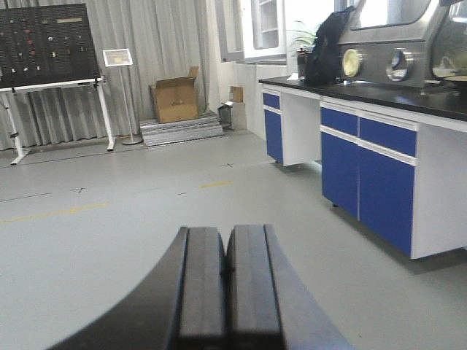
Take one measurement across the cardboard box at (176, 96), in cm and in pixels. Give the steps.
Real span ≈ 54.1 cm
Edge pixels: (174, 78), (180, 120)
Span in the image = sqrt((180 - 174)^2 + (120 - 78)^2) = 42 px
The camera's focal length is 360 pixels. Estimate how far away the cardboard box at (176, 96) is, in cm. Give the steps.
Depth = focal length * real span / span in the image = 360 * 54.1 / 42 = 463.7 cm
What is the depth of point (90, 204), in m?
2.734
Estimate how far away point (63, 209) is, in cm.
268.4
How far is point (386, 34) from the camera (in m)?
1.741
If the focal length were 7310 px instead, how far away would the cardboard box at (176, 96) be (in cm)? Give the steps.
Depth = focal length * real span / span in the image = 7310 * 54.1 / 42 = 9416.0 cm
